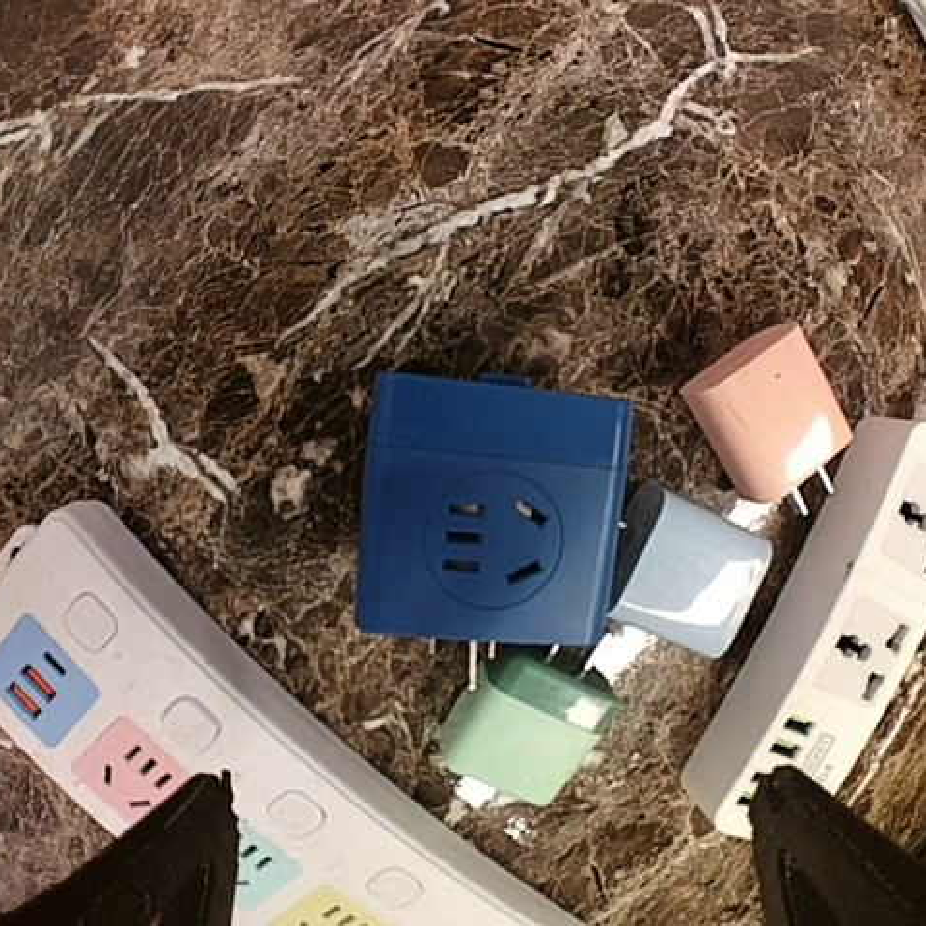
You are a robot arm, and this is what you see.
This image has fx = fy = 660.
Would a gripper nudging the pink adapter straight to the image's vertical midline push it left or right?
Answer:
Left
If a spotlight crossed the photo starting at the left edge, would it light the pink adapter after or before lighting the centre?
Answer:
After
If this image were a map with north pointing down, which of the small white socket strip at (815, 689) or the pink adapter would lie further north?
Answer:
The small white socket strip
To check whether a tray fits between them, you run a ruler from the long power strip at (99, 664) toward the dark blue plug block at (492, 496). Which way in the picture does it point, left or right?
Answer:
Right
Because of the small white socket strip at (815, 689), which side of the frame is the risky lane, left or right?
Answer:
Right
If this image were shown on a transparent display and viewed from its back, is the small white socket strip at (815, 689) to the left or right of the dark blue plug block at (492, 496)?
Answer:
Left
